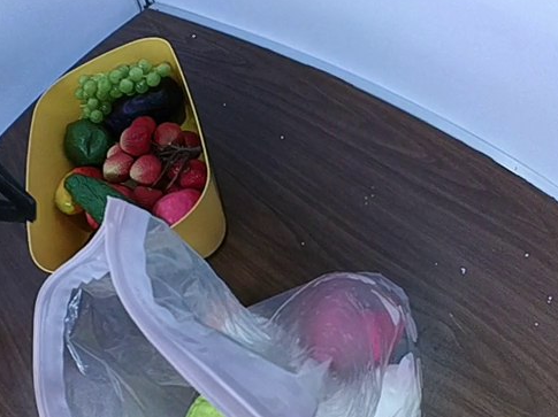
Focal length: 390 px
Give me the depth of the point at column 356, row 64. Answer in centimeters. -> 54.6
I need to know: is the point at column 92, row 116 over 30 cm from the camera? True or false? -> true
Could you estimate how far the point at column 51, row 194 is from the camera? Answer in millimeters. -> 416
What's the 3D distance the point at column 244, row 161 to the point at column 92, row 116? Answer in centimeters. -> 22.0
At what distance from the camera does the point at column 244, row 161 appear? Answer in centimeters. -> 49.8
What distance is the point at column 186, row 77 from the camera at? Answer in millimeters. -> 599
